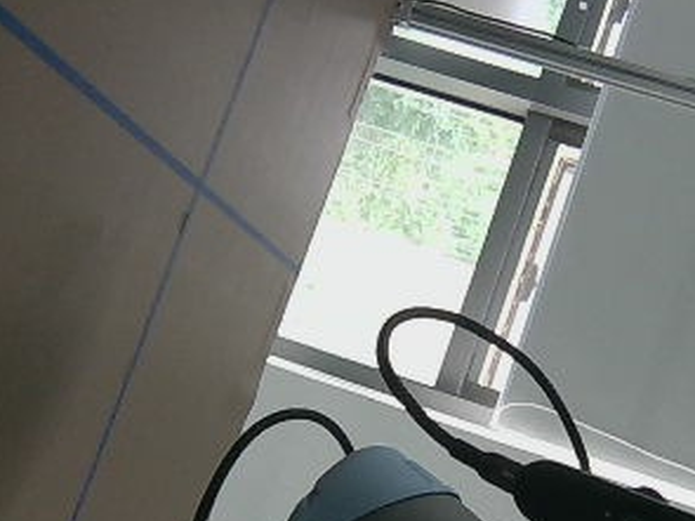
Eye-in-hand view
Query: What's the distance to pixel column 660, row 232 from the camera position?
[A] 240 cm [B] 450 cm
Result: [A] 240 cm
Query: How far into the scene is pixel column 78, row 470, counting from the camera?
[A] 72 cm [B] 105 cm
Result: [B] 105 cm
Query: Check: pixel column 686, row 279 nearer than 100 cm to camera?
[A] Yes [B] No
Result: [B] No
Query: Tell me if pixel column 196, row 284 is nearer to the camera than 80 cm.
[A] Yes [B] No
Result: [B] No
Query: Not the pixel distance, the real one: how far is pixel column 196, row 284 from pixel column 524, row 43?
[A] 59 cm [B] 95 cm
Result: [A] 59 cm
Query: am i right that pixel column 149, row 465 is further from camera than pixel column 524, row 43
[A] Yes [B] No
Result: [B] No
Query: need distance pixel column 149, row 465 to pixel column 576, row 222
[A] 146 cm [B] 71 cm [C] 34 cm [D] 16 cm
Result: [A] 146 cm
